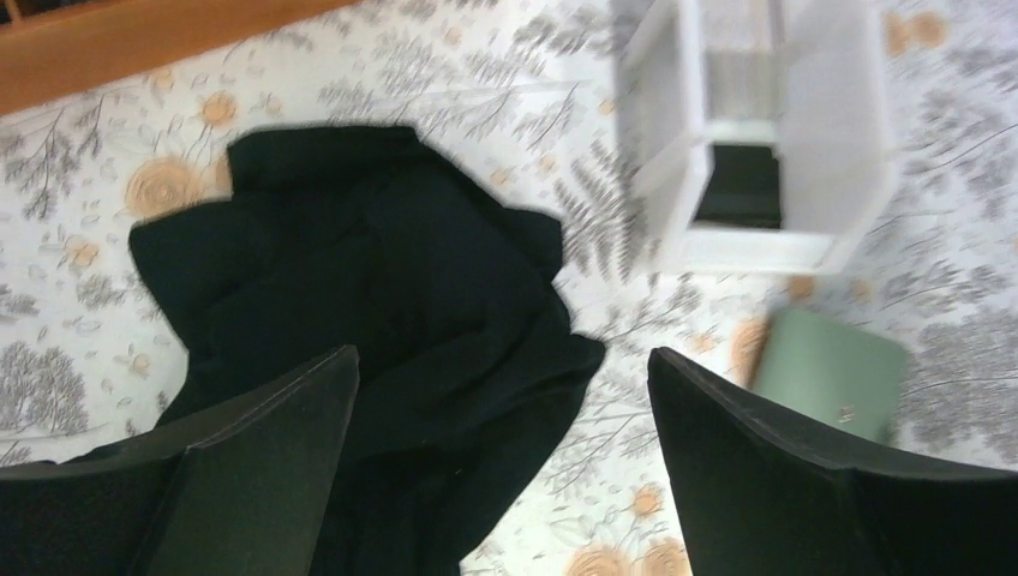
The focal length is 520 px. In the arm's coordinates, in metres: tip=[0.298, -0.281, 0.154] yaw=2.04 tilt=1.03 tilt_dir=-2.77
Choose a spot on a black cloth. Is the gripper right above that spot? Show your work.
Black cloth: at (361, 251)
Spot straight below the gripper: (478, 362)
Error right in the picture ≈ -0.050 m
Error up in the picture ≈ 0.047 m
Picture right, in the arm's axes = (cos(yaw), sin(yaw)) = (cos(2.04), sin(2.04)) = (-0.452, 0.892)
Picture up, in the arm's axes = (-sin(yaw), cos(yaw)) = (-0.892, -0.452)
Move = error right × picture right + error up × picture up = -0.050 × (-0.452, 0.892) + 0.047 × (-0.892, -0.452) = (-0.019, -0.066) m
New position = tip + move = (0.298, -0.281) + (-0.019, -0.066) = (0.279, -0.347) m
Distance to move = √((-0.019)² + (-0.066)²) = 0.069 m
Lined up (within 0.02 m)? 0.069 ≥ 0.02, so no
